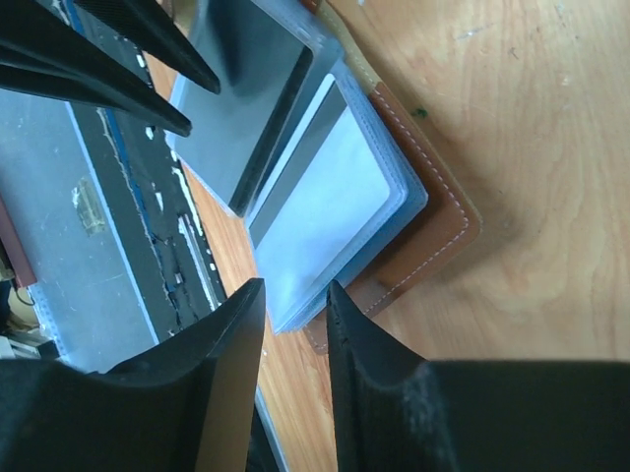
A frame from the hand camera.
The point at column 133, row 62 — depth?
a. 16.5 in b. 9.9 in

b

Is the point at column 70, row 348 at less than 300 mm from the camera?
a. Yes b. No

b

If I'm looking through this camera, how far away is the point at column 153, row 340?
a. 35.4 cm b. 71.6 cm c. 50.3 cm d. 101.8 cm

a

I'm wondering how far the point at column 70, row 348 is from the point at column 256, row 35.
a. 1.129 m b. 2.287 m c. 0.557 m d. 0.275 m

c

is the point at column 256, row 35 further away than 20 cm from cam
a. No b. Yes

a

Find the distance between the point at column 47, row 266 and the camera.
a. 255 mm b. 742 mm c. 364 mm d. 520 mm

d

